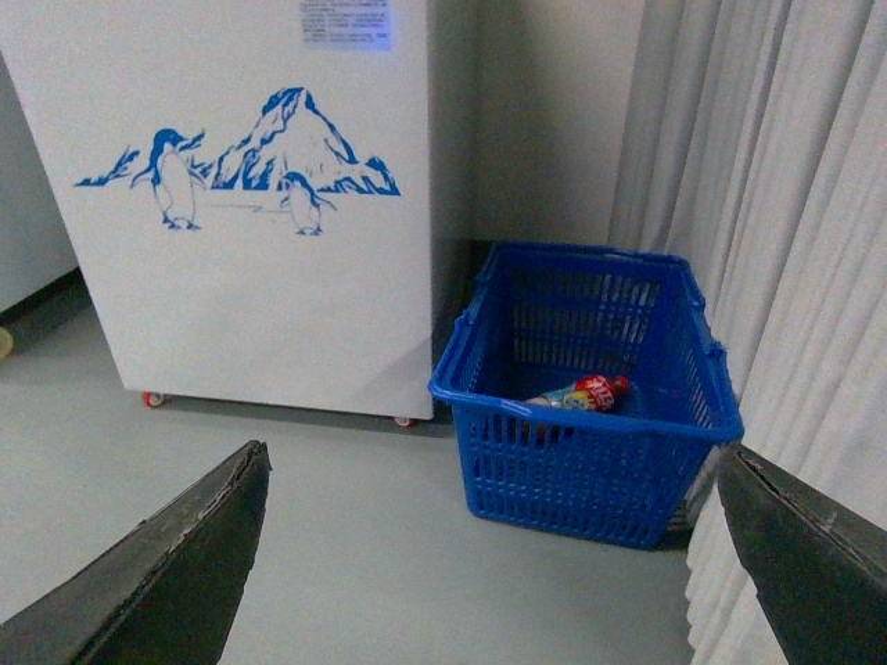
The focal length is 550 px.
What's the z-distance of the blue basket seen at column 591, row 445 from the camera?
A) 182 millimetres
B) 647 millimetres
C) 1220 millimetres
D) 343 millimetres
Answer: B)
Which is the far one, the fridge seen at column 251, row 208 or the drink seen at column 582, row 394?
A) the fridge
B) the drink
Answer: B)
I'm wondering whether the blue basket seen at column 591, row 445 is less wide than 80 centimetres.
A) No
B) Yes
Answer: B)
